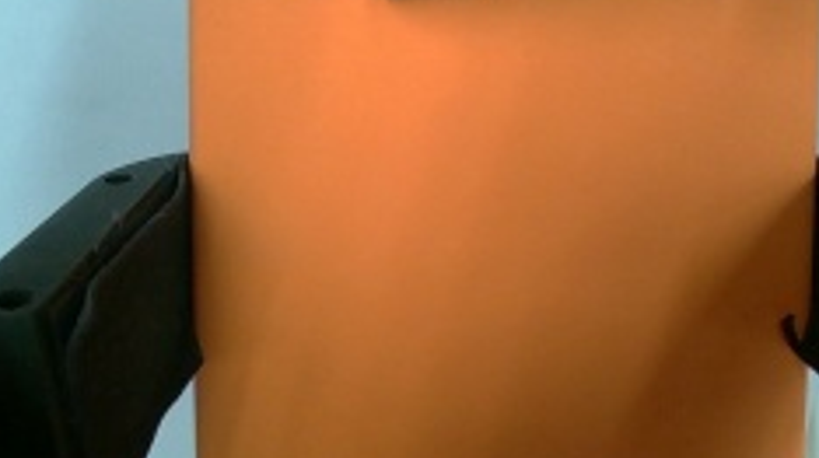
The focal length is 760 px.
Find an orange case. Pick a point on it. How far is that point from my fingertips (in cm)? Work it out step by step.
Where the fingertips would meet: pixel (481, 166), depth ≈ 10.8 cm
Orange case: pixel (502, 155), depth ≈ 8.4 cm
Ahead = object depth - fingertip depth = 8.4 - 10.8 = -2.4 cm
Right of the fingertips ≈ 0.1 cm
Down from the fingertips ≈ 0.0 cm
Distance = sqrt(ahead^2 + right^2 + down^2) = sqrt((-2.4)^2 + 0.1^2 + 0.0^2) = 2.4 cm
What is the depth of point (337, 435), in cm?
8.5
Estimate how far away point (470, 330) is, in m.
0.09
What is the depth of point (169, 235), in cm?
8.0
